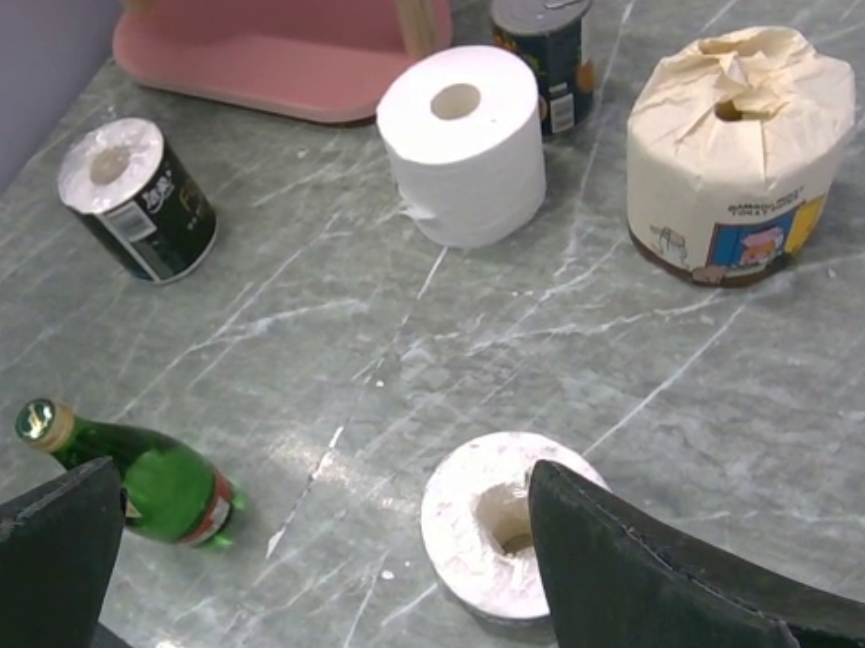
Is it wrong to say that the green bottle at (182, 501) sits left of the plain white roll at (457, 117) from the camera's point of view? Answer: no
Tap the green bottle at (182, 501) on its right side, camera view. Does the green bottle at (182, 501) end up farther or closer, relative to the plain white roll? Answer: farther
Scanning this photo from top to bottom, which of the plain white roll or the green bottle at (182, 501) do you reach last? Answer: the green bottle
If the photo is revealed on screen with an upward wipe, which of the plain white roll or the green bottle at (182, 501) shows up first? Answer: the green bottle
